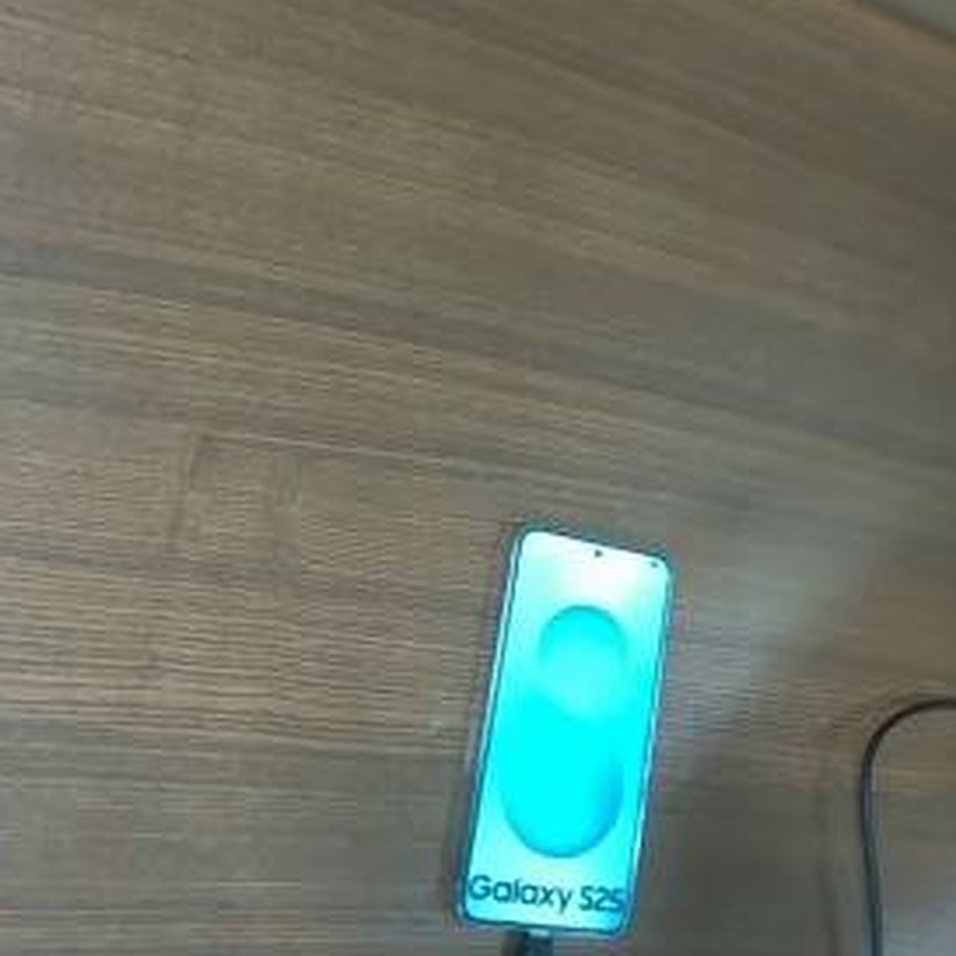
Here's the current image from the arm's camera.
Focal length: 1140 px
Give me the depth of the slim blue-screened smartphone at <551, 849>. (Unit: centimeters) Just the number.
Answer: 42.3
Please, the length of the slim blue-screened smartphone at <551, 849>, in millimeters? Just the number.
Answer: 144
